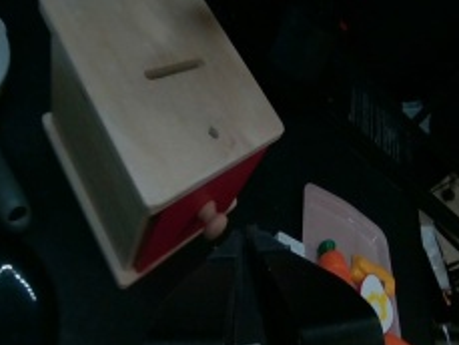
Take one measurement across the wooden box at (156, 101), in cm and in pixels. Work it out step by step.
Actual size ~ 16.1 cm
Endpoints: (56, 153), (240, 60)
Apparent size = sqrt((240 - 56)**2 + (153 - 60)**2) = 206 px
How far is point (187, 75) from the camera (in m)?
0.228
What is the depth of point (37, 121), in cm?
26.4
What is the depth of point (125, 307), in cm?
23.6
